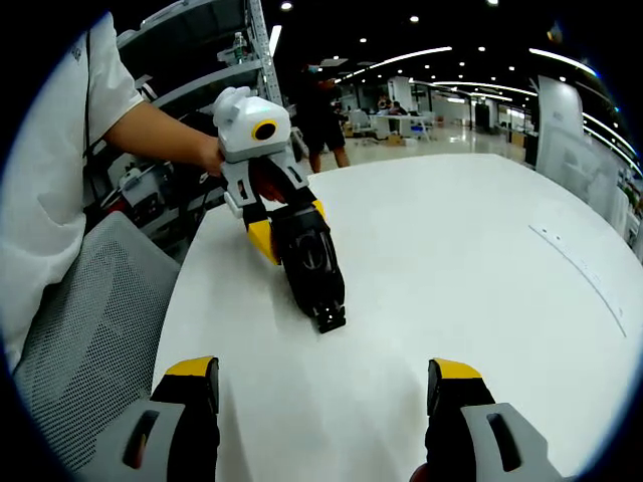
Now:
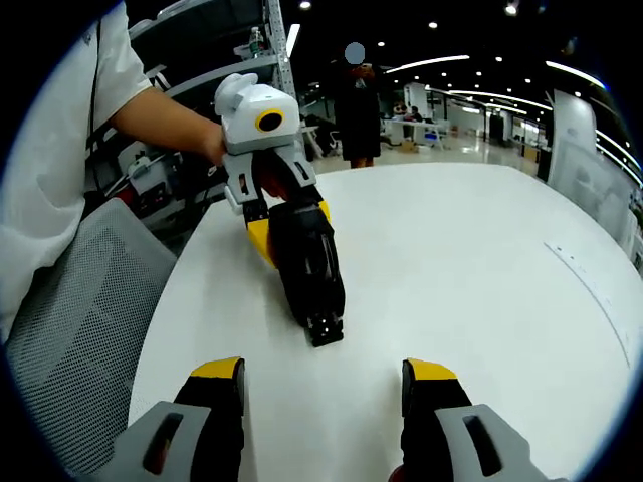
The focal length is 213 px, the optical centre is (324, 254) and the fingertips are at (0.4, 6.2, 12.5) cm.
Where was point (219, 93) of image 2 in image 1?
[217, 107]
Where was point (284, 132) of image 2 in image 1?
[277, 140]
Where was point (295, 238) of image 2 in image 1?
[296, 237]
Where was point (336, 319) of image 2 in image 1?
[338, 306]
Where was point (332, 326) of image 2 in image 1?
[335, 313]
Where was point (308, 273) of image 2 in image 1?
[311, 268]
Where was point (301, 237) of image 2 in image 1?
[301, 236]
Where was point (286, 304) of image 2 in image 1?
[292, 297]
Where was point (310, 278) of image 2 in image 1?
[313, 272]
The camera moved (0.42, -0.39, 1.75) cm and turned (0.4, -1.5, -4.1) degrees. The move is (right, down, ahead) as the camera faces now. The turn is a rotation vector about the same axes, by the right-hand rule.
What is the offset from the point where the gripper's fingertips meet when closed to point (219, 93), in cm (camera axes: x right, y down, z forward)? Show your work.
Same point in image 1: (217, 107)
Lens distortion: too large to triangulate
Estimated depth: about 14.8 cm
Right of the camera: about -10.5 cm
Down from the camera: about -16.1 cm
From the fingertips = (right, down, depth) - fingertips = (-10.5, -16.1, 14.8) - (0.4, 6.2, 12.5) = (-10.9, -22.3, 2.3) cm
Is that point where the fingertips would close? no
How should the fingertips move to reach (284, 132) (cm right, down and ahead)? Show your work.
Same point in image 1: (277, 140)
Lens distortion: too large to triangulate
Estimated depth: about 18.6 cm
Right of the camera: about -4.0 cm
Down from the camera: about -12.3 cm
From the fingertips = (right, down, depth) - fingertips = (-4.0, -12.3, 18.6) - (0.4, 6.2, 12.5) = (-4.4, -18.5, 6.1) cm
Is that point where the fingertips would close? no
